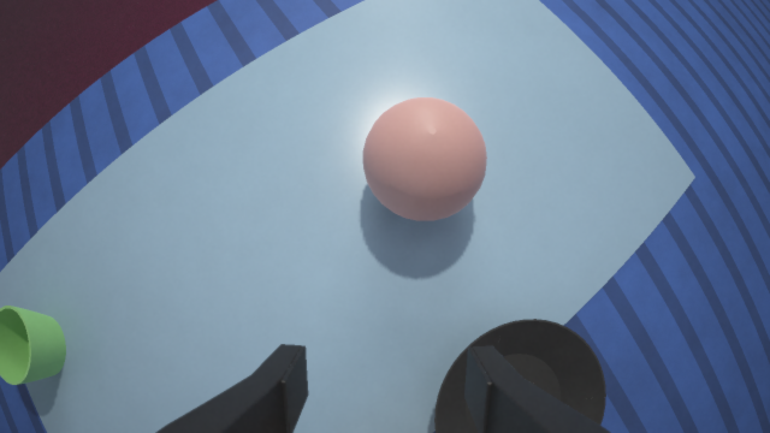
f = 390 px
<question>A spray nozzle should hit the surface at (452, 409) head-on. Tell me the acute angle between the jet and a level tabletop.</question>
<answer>Roughly 44°.</answer>
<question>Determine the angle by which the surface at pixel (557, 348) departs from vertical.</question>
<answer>Roughly 44°.</answer>
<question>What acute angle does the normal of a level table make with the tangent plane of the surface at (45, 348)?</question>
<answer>Roughly 6°.</answer>
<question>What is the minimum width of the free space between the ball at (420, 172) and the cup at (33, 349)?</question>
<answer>Roughly 24 centimeters.</answer>
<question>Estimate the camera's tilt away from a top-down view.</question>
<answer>Roughly 15°.</answer>
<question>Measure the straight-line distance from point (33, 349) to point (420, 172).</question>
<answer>Roughly 27 centimeters.</answer>
